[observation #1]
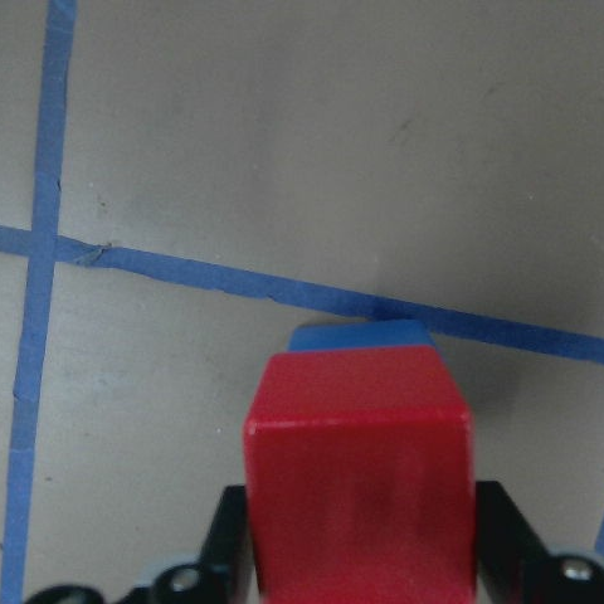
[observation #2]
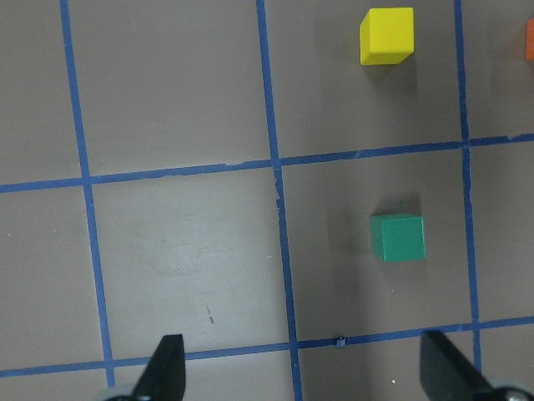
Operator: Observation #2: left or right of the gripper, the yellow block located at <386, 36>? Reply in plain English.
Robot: Right, no doubt.
